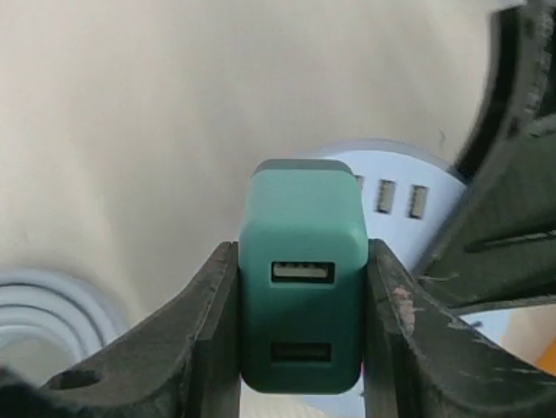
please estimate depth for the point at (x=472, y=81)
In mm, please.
Depth: 430 millimeters.
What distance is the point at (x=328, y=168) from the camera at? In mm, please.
I'd say 141 millimeters.
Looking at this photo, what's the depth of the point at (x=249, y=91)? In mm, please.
It's roughly 379 millimeters from the lens.
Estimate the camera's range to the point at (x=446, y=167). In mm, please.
The depth is 226 millimeters.
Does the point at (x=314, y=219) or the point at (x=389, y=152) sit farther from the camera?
The point at (x=389, y=152) is further.
